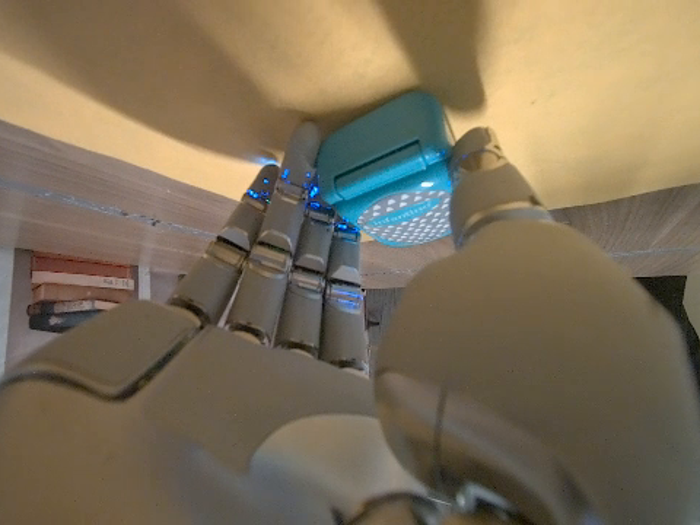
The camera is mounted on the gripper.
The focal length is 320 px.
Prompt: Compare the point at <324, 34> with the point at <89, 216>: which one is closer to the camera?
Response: point at <324, 34>

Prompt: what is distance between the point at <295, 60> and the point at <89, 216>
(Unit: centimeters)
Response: 23.0

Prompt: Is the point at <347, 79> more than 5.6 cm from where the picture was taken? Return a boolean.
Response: true

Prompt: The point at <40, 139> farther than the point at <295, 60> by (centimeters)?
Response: 2.6

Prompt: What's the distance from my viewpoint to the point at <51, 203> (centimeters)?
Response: 20.8

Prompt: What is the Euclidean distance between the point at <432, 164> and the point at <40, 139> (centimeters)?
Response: 17.7

